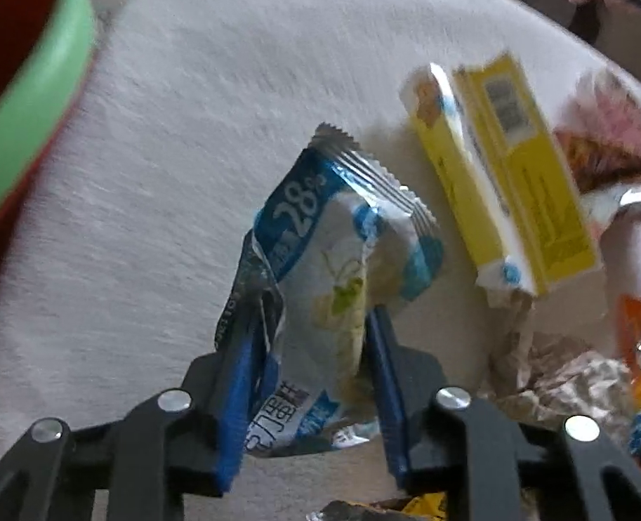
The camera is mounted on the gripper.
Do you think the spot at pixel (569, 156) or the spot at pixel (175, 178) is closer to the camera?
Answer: the spot at pixel (175, 178)
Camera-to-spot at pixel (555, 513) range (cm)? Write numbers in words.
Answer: six centimetres
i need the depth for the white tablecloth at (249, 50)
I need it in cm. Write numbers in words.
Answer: nineteen centimetres
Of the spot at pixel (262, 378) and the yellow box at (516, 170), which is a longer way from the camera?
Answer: the yellow box at (516, 170)
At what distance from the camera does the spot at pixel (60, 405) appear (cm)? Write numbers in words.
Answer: thirteen centimetres
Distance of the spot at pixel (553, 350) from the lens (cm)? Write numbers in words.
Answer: nineteen centimetres
